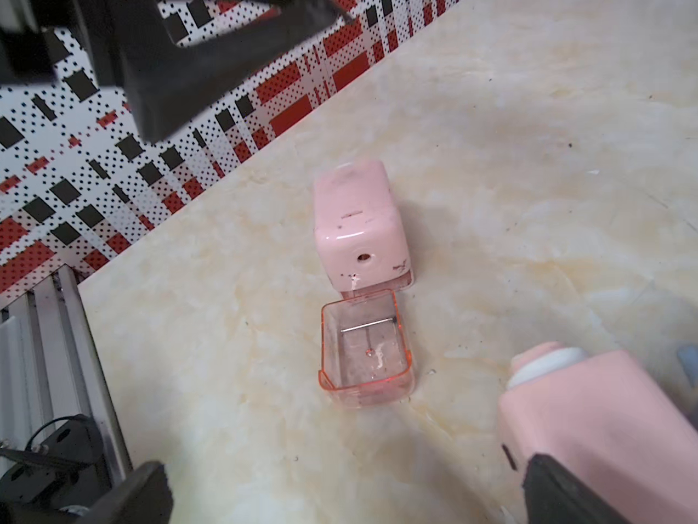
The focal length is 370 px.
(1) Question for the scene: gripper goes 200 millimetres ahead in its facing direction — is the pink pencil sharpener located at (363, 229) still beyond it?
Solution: no
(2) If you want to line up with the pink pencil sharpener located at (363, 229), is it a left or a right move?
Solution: right
